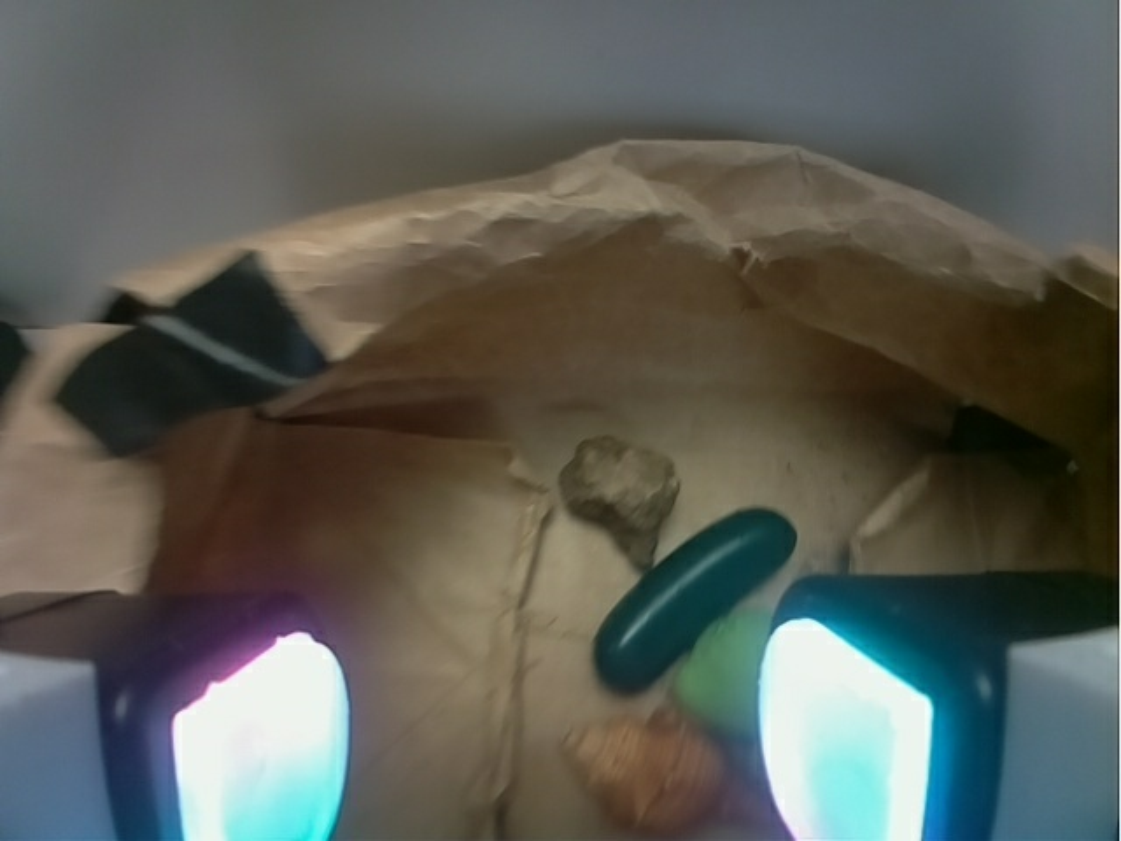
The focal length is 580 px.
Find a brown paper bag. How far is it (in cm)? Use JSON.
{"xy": [734, 230], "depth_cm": 11.7}
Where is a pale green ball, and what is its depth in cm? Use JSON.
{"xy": [727, 675], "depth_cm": 15.5}
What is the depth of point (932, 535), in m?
0.18
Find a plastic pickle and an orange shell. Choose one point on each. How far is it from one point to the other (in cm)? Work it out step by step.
Plastic pickle: at (694, 596), depth ~ 16.5 cm
Orange shell: at (648, 768), depth ~ 15.1 cm
Gap in the image plane ~ 4.5 cm
Depth gap = 16.5 - 15.1 = 1.4 cm
Straight-line distance = sqrt(gap in the image plane**2 + depth gap**2) = sqrt(4.5**2 + 1.4**2) = 4.7 cm
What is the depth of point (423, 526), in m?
0.19
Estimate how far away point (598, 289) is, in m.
0.17
